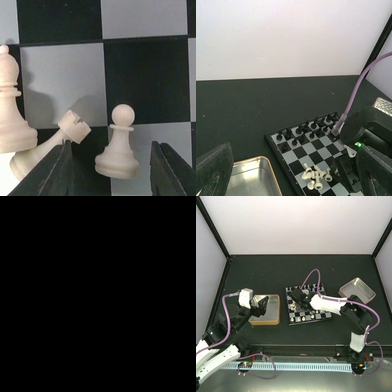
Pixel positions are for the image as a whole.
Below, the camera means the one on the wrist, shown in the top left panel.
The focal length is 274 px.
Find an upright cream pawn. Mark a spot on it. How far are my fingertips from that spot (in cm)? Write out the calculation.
Where the fingertips would meet: pixel (111, 158), depth ≈ 9.6 cm
Upright cream pawn: pixel (117, 143), depth ≈ 9.7 cm
Ahead = object depth - fingertip depth = 9.7 - 9.6 = 0.1 cm
Right of the fingertips ≈ 0.2 cm
Down from the fingertips ≈ -0.5 cm
Straight-line distance = sqrt(ahead^2 + right^2 + down^2) = sqrt(0.1^2 + 0.2^2 + (-0.5)^2) = 0.5 cm
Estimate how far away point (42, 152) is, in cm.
9.4
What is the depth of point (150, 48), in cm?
10.2
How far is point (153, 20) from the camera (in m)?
0.101
